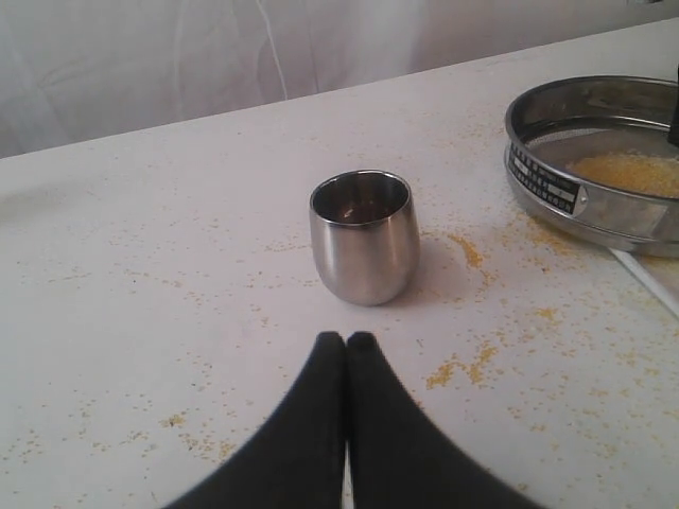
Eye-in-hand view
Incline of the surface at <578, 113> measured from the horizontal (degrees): 83 degrees
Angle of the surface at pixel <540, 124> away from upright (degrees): 4 degrees
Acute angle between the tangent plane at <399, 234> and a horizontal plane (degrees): 86 degrees
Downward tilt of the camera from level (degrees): 37 degrees
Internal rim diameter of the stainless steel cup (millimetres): 62 mm
